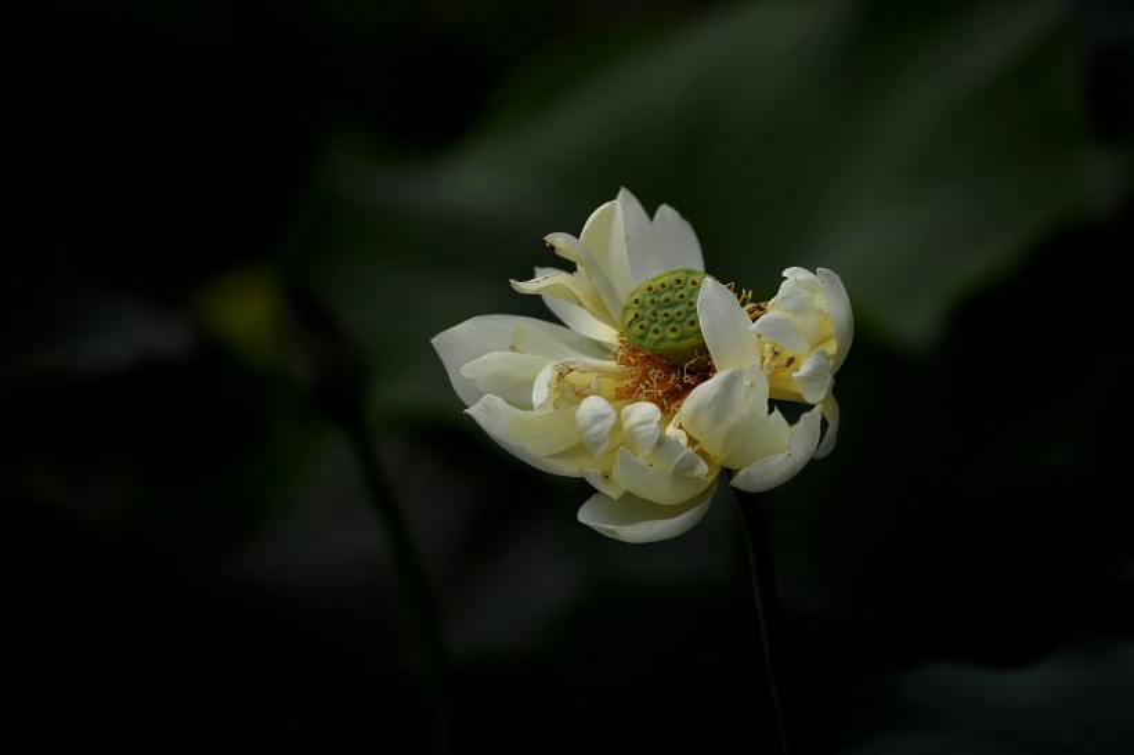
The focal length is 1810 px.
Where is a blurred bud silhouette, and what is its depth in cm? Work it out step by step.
Pixel: (322, 357)
Opposite edges: (291, 285), (351, 422)
Size in the image = √((351 − 291)² + (422 − 285)²) = 150 px
Actual size ≈ 9.3 cm
Distance = focal length × actual size / size in the image = 1810 × 9.3 / 150 = 112.2 cm
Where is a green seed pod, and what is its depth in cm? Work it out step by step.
Pixel: (665, 315)
Opposite edges: (664, 356), (670, 270)
Size in the image = √((670 − 664)² + (356 − 270)²) = 86 px
Actual size ≈ 3.9 cm
Distance = focal length × actual size / size in the image = 1810 × 3.9 / 86 = 82.1 cm
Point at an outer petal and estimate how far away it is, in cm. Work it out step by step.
Pixel: (505, 340)
Opposite edges: (437, 354), (603, 346)
Size in the image = √((603 − 437)² + (354 − 346)²) = 166 px
Actual size ≈ 8.0 cm
Distance = focal length × actual size / size in the image = 1810 × 8.0 / 166 = 87.2 cm
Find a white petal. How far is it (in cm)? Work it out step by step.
Pixel: (643, 516)
Opposite edges: (578, 519), (707, 510)
Size in the image = √((707 − 578)² + (519 − 510)²) = 129 px
Actual size ≈ 5.6 cm
Distance = focal length × actual size / size in the image = 1810 × 5.6 / 129 = 78.6 cm
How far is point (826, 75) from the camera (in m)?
1.530
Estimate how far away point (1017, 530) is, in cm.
145.4
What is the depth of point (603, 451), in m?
0.780
